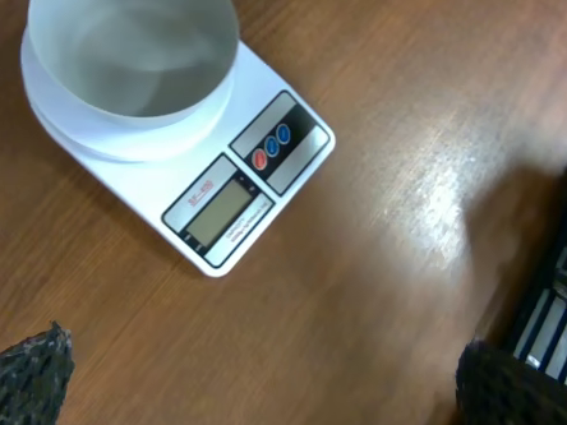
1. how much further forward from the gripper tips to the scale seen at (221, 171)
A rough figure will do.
22 cm
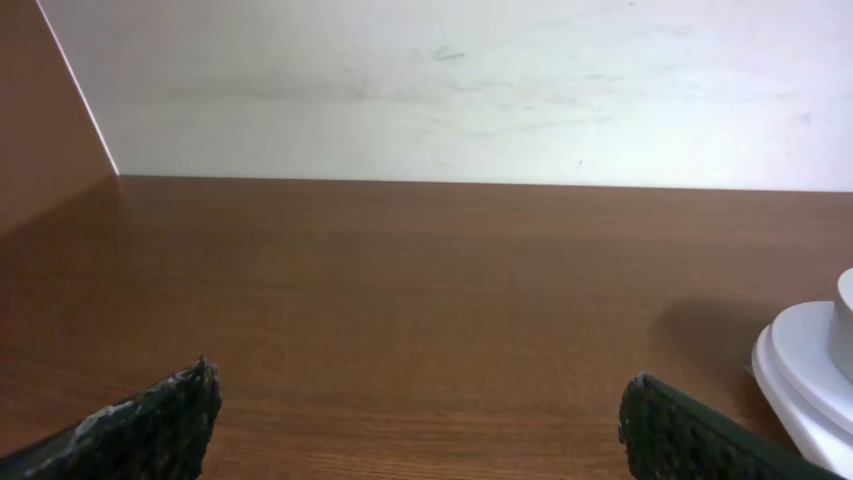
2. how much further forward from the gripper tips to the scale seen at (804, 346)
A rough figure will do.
15 cm
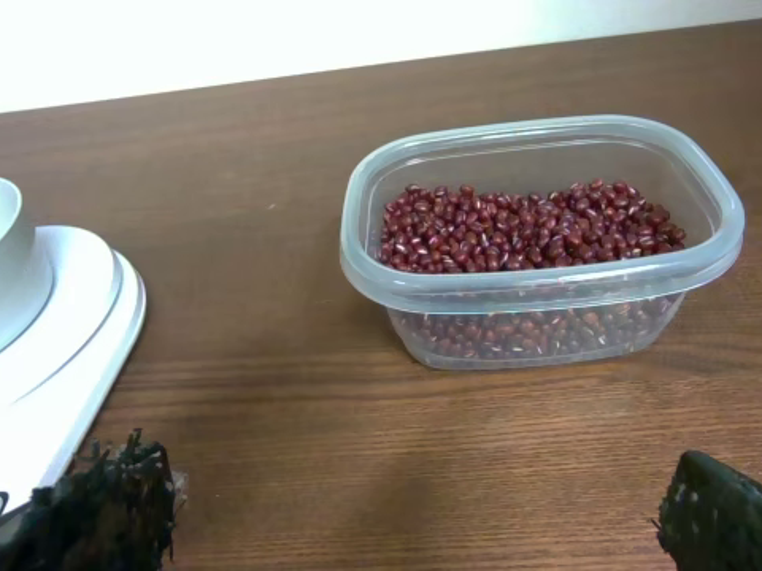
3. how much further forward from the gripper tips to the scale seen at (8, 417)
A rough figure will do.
11 cm
